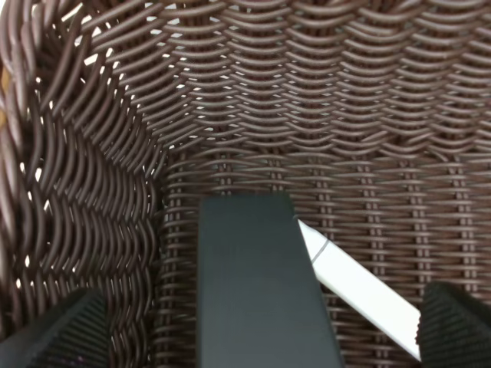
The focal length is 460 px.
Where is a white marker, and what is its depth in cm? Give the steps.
Location: (361, 287)
Edge pixels: (348, 305), (373, 274)
Apparent span = sqrt((373 - 348)^2 + (305 - 274)^2) = 40 px
Actual span: about 1.6 cm
Depth = focal length * actual span / apparent span = 460 * 1.6 / 40 = 18.4 cm
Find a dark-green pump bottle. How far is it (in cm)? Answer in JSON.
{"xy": [257, 276], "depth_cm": 13.0}
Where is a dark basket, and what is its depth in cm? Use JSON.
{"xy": [308, 92], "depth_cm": 18.7}
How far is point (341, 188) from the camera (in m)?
0.212
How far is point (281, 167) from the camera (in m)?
0.213
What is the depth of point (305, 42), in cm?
16.4
